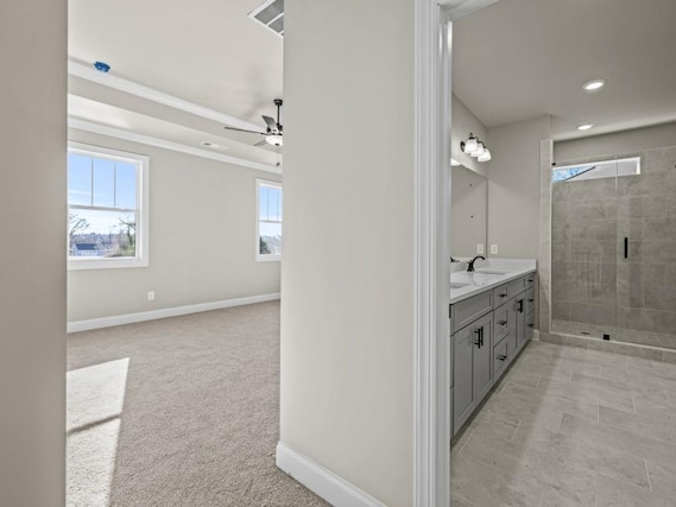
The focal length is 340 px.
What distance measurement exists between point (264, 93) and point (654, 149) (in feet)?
15.1

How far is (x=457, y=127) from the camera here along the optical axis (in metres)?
3.42

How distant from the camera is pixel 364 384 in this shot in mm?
1398

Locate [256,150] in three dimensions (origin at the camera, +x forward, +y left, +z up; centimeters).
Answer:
(563, 135, 171)

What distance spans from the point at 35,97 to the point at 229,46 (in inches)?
110

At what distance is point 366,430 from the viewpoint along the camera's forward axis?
1.38m

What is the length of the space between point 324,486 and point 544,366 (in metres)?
2.54

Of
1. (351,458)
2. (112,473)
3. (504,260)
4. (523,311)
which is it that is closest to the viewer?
(351,458)

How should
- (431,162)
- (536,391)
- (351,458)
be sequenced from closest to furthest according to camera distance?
(431,162) < (351,458) < (536,391)

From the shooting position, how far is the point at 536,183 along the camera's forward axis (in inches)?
153

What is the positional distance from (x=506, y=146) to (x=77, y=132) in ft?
17.4

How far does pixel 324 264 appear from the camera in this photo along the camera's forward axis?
1537mm

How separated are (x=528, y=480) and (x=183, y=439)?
1858mm

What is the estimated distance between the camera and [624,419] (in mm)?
2163

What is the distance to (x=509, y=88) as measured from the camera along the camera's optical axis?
10.4ft

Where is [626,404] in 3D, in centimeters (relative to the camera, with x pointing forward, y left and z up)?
(236, -206, -108)

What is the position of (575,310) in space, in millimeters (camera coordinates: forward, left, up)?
(4334, -3102, -741)

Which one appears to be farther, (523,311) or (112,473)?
(523,311)

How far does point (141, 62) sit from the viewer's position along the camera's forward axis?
3.14 metres

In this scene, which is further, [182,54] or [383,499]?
[182,54]

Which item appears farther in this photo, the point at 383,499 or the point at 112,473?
the point at 112,473

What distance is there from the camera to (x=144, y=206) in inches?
194

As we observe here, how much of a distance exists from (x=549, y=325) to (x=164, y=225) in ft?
17.7
